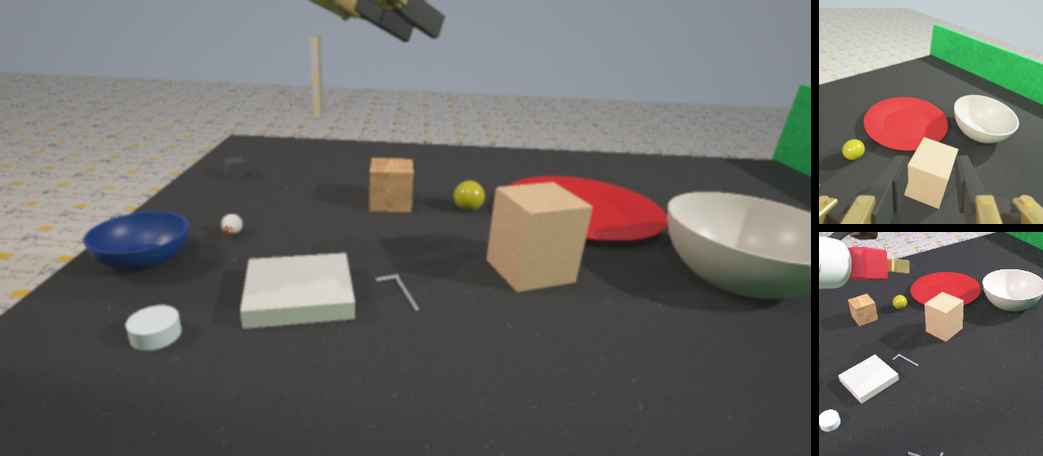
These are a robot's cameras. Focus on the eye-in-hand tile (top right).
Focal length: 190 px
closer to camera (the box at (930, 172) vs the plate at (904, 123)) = the box
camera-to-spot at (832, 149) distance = 44 cm
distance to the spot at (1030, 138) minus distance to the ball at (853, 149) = 17 cm
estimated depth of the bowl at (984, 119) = 59 cm
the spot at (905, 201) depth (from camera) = 36 cm
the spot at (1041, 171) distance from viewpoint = 47 cm
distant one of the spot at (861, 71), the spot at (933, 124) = the spot at (861, 71)
